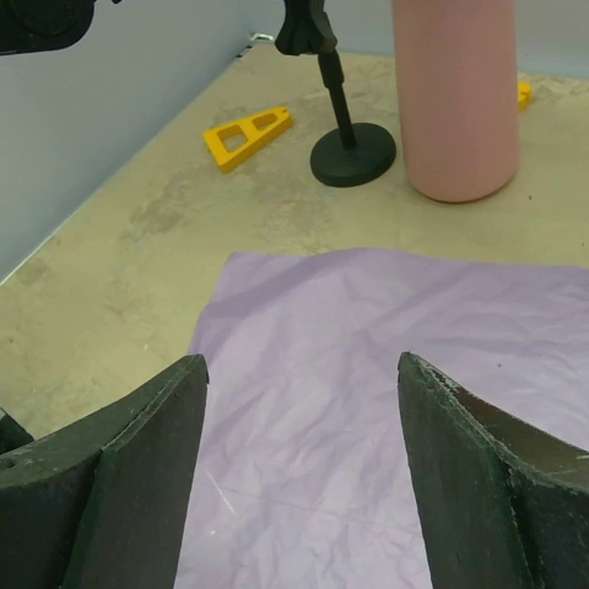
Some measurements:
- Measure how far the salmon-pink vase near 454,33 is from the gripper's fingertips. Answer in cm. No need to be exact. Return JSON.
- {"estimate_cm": 41}
